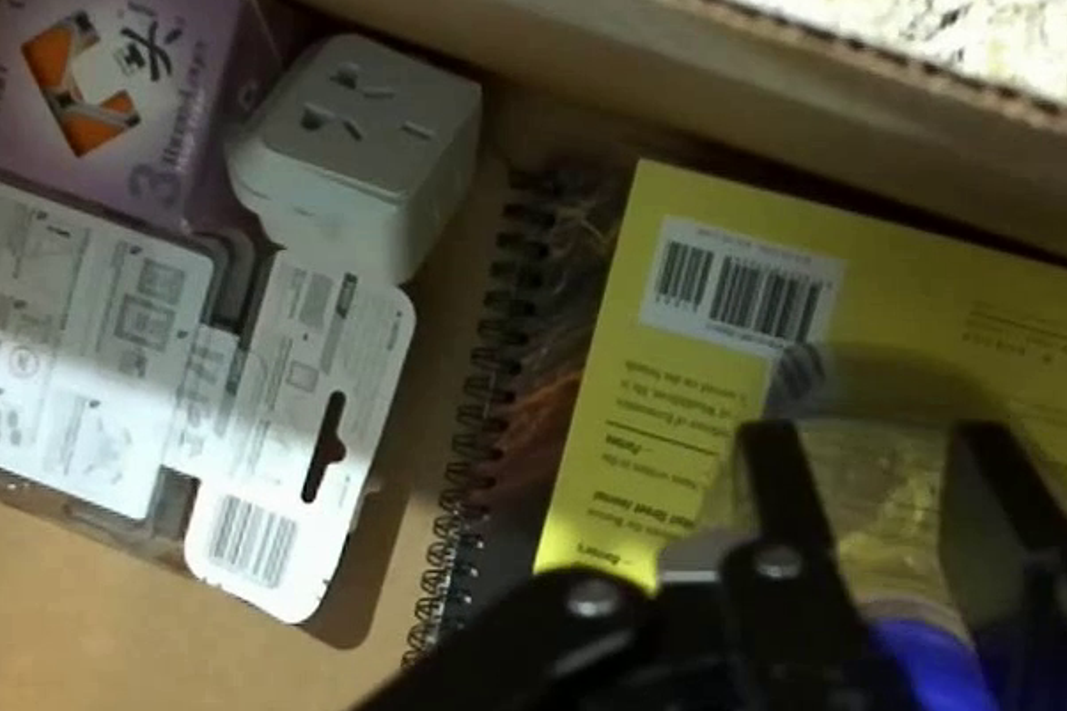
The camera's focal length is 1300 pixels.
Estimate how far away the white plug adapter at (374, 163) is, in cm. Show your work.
Real size ≈ 5.7 cm
Endpoints: (250, 114), (461, 198)
Apparent size = √((461 − 250)² + (198 − 114)²) = 227 px
Distance = focal length × real size / apparent size = 1300 × 5.7 / 227 = 32.6 cm
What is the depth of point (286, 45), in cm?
34.0
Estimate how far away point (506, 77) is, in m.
0.359
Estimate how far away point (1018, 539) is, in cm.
14.0
